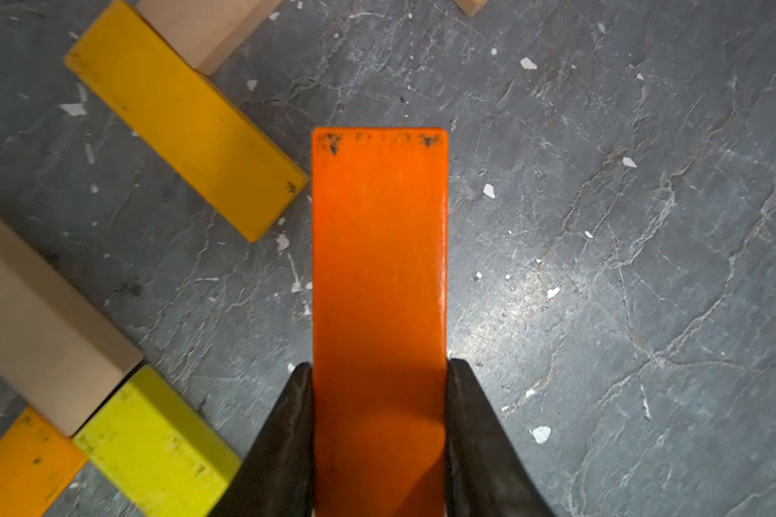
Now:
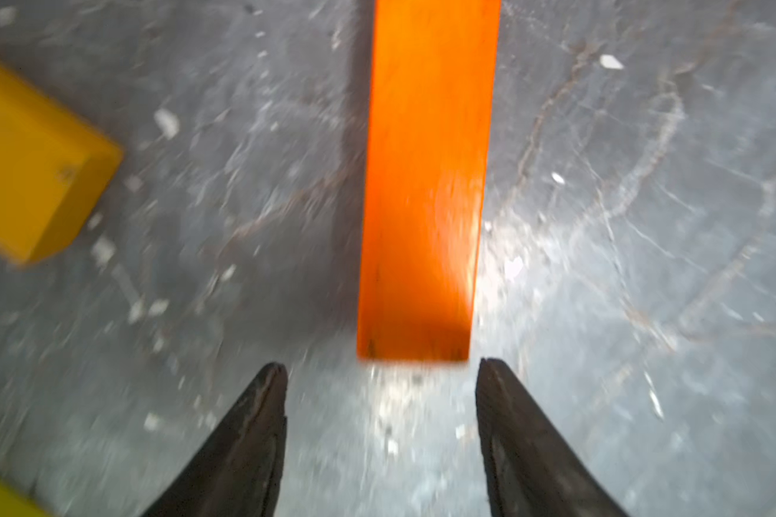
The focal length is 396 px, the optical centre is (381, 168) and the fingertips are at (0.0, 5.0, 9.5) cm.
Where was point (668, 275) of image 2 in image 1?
[660, 313]
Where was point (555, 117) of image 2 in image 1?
[590, 193]
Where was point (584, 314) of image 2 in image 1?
[600, 333]
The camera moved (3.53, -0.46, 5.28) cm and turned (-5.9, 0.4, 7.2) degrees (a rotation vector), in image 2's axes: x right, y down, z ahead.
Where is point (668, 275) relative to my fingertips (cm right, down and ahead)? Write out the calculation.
In image 1: (660, 313)
Lens distortion: small, but non-square pixels can throw off triangulation
Estimated depth ≈ 11.2 cm
Right of the camera ≈ 8.1 cm
Down from the camera ≈ 2.8 cm
Offset = (right, down, depth) - fingertips = (8.1, 2.8, 11.2) - (0.0, 5.0, 9.5) = (8.1, -2.2, 1.7) cm
Between the fingers? no
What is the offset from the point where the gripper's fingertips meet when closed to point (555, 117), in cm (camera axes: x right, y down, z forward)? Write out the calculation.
In image 1: (590, 193)
Lens distortion: small
Without the rotation = (590, 193) rotated by (5.9, -0.4, -7.2) degrees = (586, 126)
Shift in x = 586 - 555 = 31 px
Pixels from centre = 586 - 381 = 205 px
Depth = (focal length * move right - pixels from centre * move ahead) / shift = (396 * 3.53 - 205 * 5.28) / 31 = (1397.88 - 1082.4) / 31 = 315.48 / 31 = 10.2 cm
Right of the camera = (x - centre x) * depth / focal length = (555 - 381) * 10.2 / 396 = 4.5 cm
Down from the camera = (y - centre y) * depth / focal length = (117 - 168) * 10.2 / 396 = -1.3 cm
Offset = (right, down, depth) - fingertips = (4.5, -1.3, 10.2) - (0.0, 5.0, 9.5) = (4.5, -6.3, 0.7) cm
Between the fingers? no
